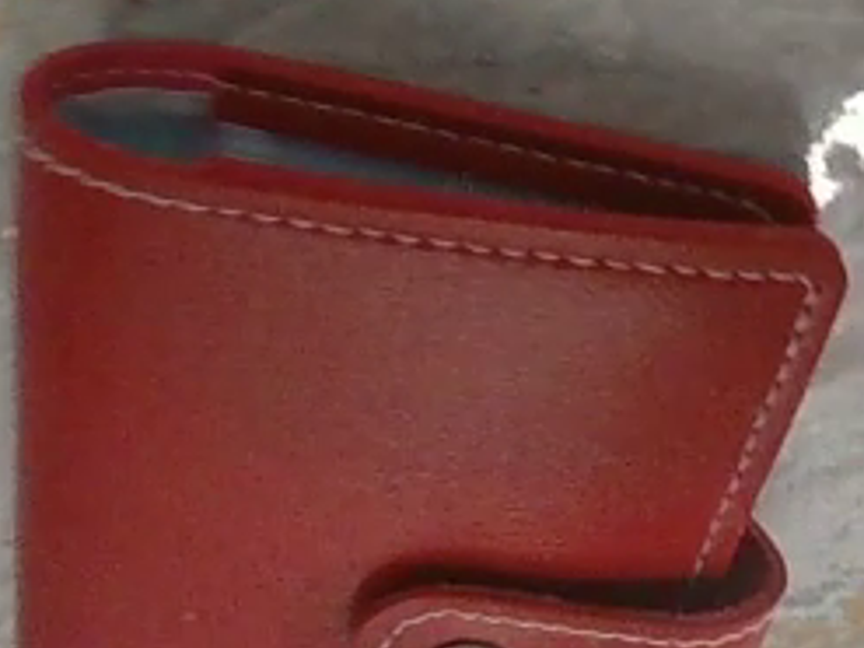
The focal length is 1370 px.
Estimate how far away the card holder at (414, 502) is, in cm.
13.5
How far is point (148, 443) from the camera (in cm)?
12.9
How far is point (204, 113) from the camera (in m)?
0.123
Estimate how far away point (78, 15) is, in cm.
13.2
